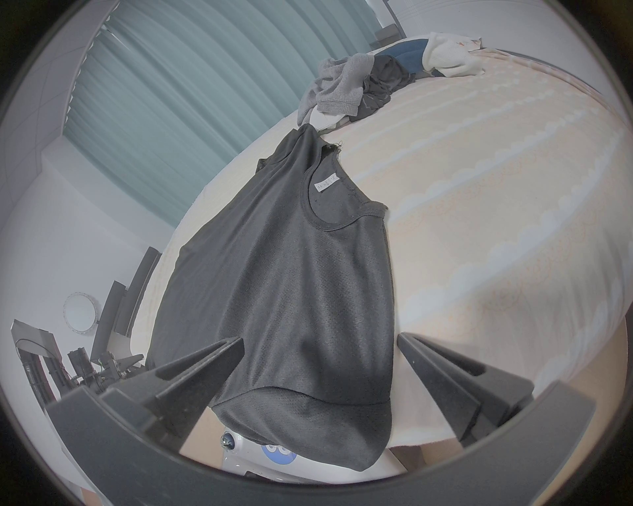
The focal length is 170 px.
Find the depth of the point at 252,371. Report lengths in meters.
Estimated at 0.124 m.

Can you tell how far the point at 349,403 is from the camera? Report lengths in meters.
I'd estimate 0.079 m.

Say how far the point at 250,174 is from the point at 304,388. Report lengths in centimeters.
Somewhere around 55.1 cm.

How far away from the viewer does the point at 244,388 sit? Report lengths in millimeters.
Maybe 119 mm.

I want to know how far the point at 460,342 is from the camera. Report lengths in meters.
Depth: 0.067 m.

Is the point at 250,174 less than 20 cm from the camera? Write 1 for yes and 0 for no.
0

